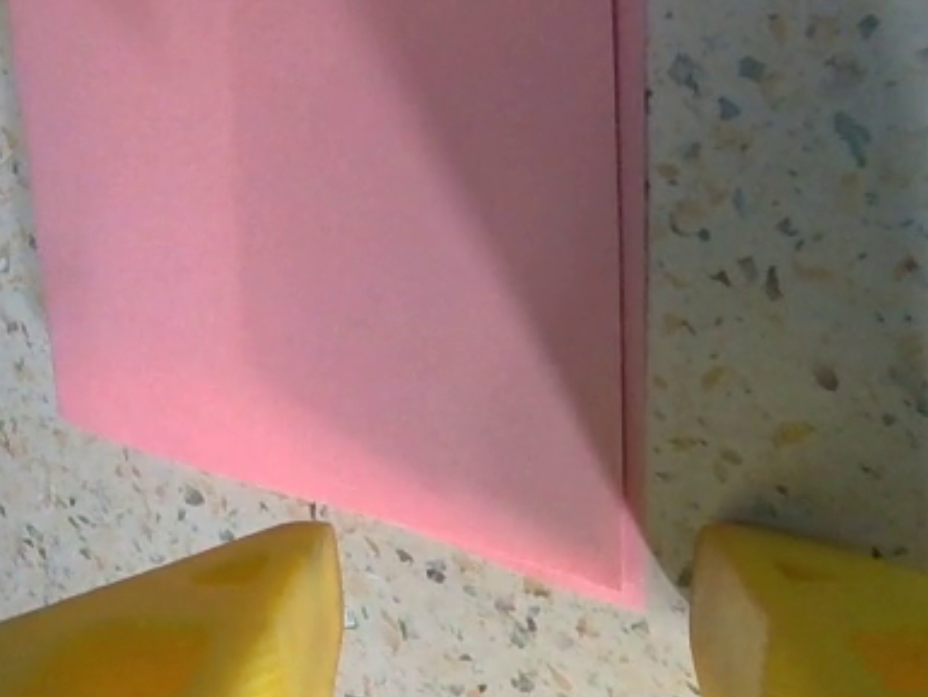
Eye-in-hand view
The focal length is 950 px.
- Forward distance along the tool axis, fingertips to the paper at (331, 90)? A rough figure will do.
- 3cm in the pointing direction.
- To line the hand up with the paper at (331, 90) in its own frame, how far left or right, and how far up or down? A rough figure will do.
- Move the gripper 2cm to the left and 4cm up.
